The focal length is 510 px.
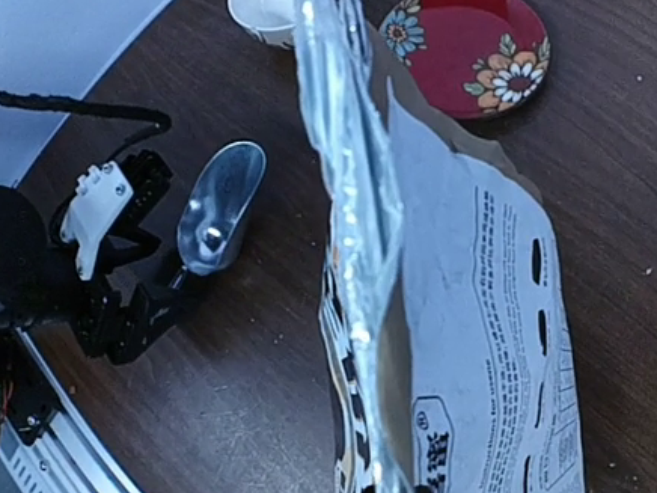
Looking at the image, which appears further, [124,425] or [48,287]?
[124,425]

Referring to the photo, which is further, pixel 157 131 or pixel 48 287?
pixel 157 131

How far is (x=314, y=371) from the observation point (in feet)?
1.288

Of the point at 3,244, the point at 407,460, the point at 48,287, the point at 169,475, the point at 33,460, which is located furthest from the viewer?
the point at 33,460

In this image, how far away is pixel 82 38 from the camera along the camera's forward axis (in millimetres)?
551

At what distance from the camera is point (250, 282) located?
0.427 meters

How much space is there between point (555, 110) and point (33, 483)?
61.8 centimetres

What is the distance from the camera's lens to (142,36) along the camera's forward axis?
553mm

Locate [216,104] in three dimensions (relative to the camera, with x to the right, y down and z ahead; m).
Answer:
(-0.114, -0.139, 0.489)

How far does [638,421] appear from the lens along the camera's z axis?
0.315 metres

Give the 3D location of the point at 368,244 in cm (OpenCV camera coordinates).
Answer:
(0.6, 0.0, 8.2)

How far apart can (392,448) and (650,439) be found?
0.340m

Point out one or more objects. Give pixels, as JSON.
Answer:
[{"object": "bag", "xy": [502, 326]}]

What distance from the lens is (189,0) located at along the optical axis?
0.550 m

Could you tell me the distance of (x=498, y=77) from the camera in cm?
40.9

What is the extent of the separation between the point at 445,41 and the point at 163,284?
33.7 centimetres

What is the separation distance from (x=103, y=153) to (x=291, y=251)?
0.257 meters

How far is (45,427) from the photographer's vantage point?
44.5cm
